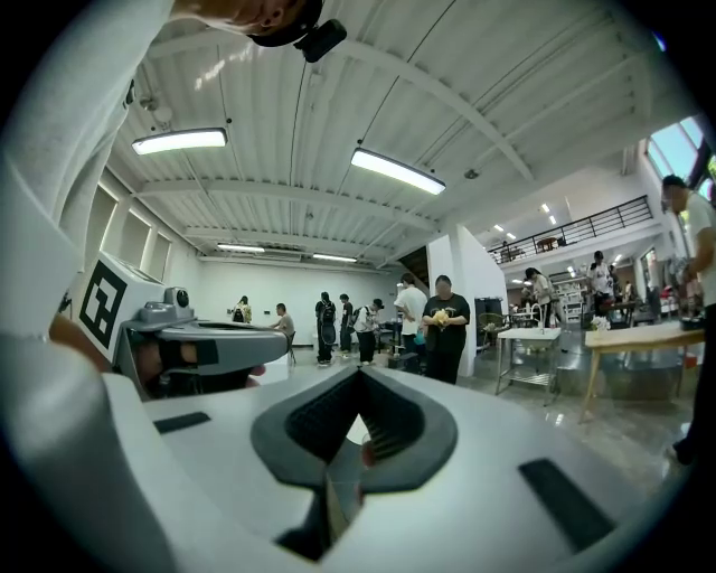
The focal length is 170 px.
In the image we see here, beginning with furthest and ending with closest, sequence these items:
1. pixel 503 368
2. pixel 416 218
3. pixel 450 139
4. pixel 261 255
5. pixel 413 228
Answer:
pixel 261 255 → pixel 413 228 → pixel 416 218 → pixel 503 368 → pixel 450 139

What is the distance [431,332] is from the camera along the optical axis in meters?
1.65

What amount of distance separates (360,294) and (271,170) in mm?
3490

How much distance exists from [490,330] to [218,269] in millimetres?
5809

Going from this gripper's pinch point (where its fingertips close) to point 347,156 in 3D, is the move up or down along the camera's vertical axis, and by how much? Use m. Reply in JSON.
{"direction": "up", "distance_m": 1.395}

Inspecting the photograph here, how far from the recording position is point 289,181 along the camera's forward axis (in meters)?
1.85

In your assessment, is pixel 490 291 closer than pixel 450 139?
No

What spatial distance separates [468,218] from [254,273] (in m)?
4.63

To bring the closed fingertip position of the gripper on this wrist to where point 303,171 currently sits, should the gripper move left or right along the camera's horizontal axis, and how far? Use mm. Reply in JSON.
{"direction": "left", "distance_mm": 635}

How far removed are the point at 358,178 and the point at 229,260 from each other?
12.278 feet

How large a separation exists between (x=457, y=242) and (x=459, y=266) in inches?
15.57

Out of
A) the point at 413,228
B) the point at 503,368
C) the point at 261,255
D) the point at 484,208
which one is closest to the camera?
the point at 503,368

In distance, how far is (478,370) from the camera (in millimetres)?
2017

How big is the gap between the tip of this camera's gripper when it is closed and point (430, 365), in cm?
191.0

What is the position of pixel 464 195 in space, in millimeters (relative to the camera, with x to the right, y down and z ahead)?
(1496, -1269, 2003)

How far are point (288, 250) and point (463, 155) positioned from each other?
3.81 metres

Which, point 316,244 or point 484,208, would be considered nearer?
point 484,208

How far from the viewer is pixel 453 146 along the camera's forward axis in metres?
1.27

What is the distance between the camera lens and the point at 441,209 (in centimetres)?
242.5

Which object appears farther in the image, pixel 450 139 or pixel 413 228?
pixel 413 228

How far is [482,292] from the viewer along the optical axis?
2556mm

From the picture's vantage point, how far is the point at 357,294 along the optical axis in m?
4.51

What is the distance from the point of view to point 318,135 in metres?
1.25

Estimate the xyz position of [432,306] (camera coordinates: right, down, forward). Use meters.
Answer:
(0.758, 0.220, 1.662)

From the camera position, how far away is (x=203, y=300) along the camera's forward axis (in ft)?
10.95

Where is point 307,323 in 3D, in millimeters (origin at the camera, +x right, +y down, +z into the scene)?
(-1319, 994, 4123)

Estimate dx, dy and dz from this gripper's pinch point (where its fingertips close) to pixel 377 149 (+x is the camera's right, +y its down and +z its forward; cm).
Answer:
(19.2, -141.1, 131.8)
